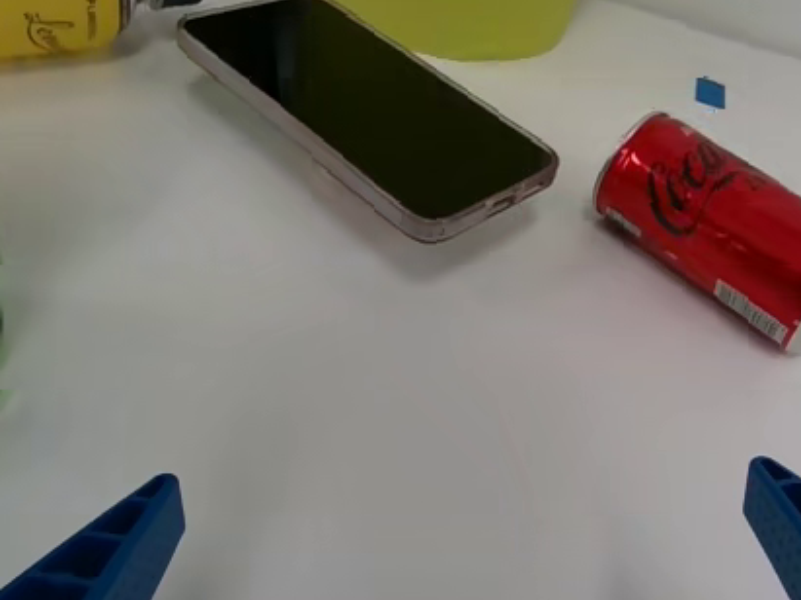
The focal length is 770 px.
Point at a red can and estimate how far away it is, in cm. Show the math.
Position in the image: (733, 228)
Opposite edges: (691, 283), (768, 176)
Size in the image = √((768 - 691)² + (283 - 176)²) = 132 px
True size ≈ 5.2 cm
Distance = focal length · true size / size in the image = 770 · 5.2 / 132 = 30.3 cm
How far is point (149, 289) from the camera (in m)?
0.260
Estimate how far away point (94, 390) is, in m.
0.227
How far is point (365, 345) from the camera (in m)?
0.263
